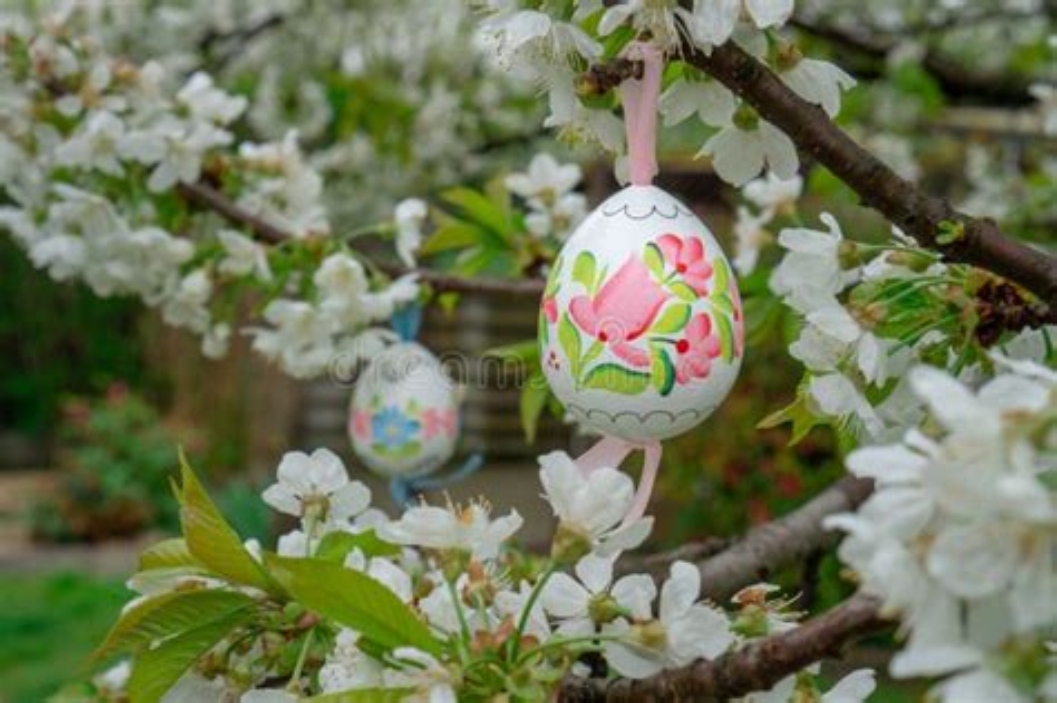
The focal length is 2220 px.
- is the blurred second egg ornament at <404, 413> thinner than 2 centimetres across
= no
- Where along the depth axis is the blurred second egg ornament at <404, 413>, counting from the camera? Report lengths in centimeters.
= 89.0
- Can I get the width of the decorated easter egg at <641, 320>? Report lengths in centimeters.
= 5.2
